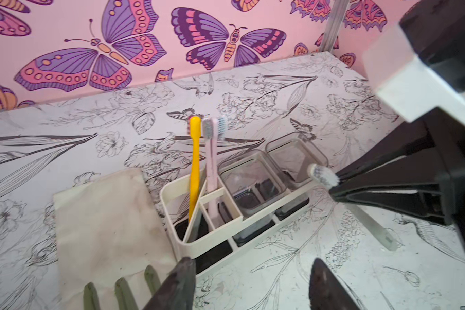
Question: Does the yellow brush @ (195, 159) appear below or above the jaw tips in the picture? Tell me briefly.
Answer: The yellow brush @ (195, 159) appears above the jaw tips in the picture.

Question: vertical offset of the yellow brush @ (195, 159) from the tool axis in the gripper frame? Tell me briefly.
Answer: You'd move 5.2 cm down.

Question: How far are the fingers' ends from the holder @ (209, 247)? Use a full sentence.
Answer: From the end effector fingertips to the holder @ (209, 247) it is 17.4 cm.

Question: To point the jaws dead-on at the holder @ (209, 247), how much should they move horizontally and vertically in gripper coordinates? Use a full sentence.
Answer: It's 4.8 cm left and 12.4 cm down in the gripper's frame.

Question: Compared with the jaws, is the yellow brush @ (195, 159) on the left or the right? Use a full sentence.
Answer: From the hand's current position, the yellow brush @ (195, 159) is to the left.

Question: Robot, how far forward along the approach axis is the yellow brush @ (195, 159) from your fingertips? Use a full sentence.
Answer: Ignoring sideways offset, the yellow brush @ (195, 159) is ahead of the fingertips along the gripper's axis by 16.8 cm.

